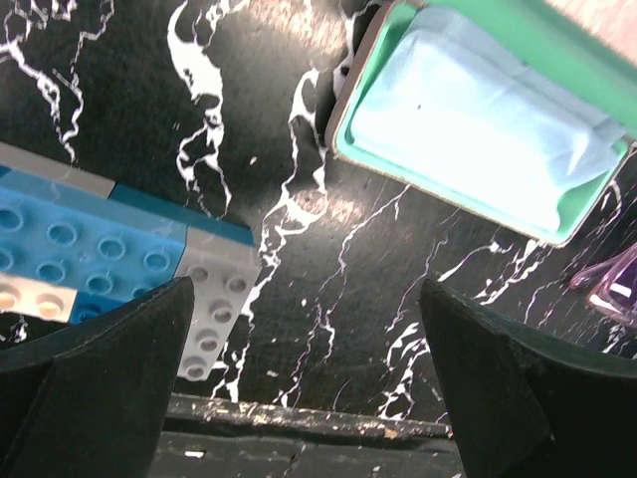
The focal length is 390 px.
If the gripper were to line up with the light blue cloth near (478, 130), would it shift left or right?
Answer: Right.
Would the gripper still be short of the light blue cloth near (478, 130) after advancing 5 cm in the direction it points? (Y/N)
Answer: Y.
